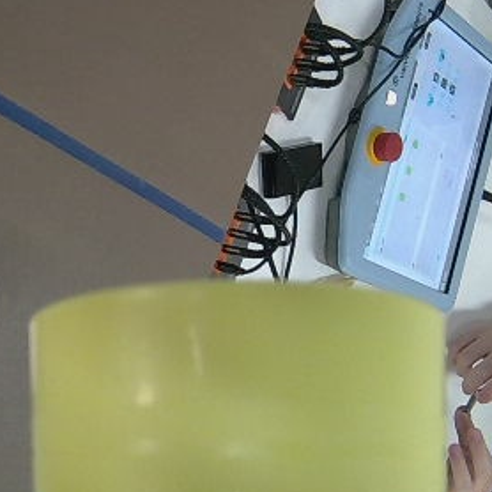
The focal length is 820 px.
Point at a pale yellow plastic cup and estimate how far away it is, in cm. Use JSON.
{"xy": [239, 471], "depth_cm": 8.8}
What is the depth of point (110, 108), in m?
0.498
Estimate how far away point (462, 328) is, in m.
0.985
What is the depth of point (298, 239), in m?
0.776
